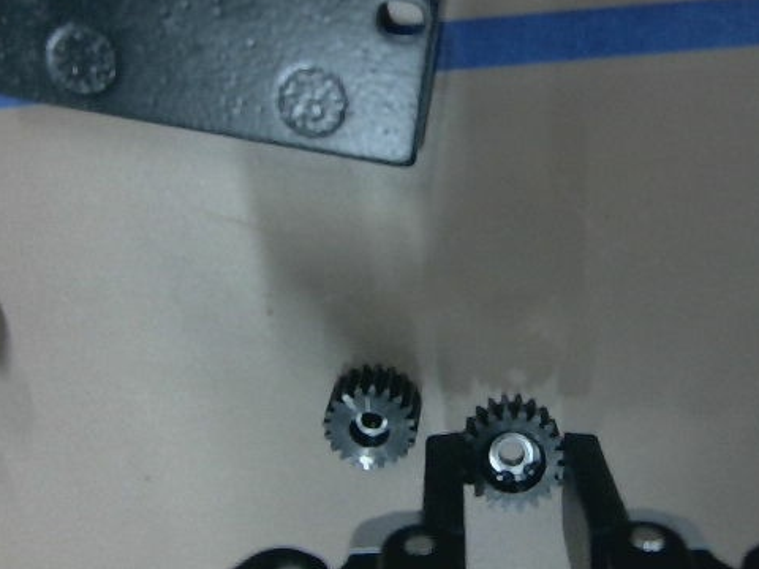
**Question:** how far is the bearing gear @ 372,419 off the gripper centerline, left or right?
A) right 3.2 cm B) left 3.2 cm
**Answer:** B

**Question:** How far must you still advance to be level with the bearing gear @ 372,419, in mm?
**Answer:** 11 mm.

